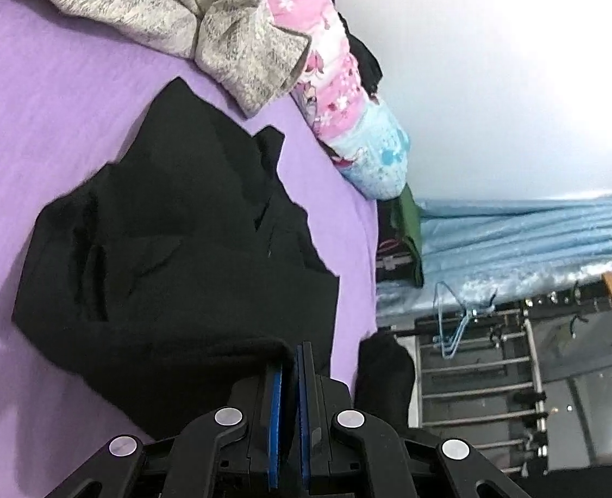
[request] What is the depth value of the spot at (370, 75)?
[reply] The camera is 112.0 cm from the spot at (370, 75).
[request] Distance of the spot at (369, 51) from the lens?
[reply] Roughly 116.6 cm.
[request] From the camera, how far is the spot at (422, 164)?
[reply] Approximately 158.5 cm.
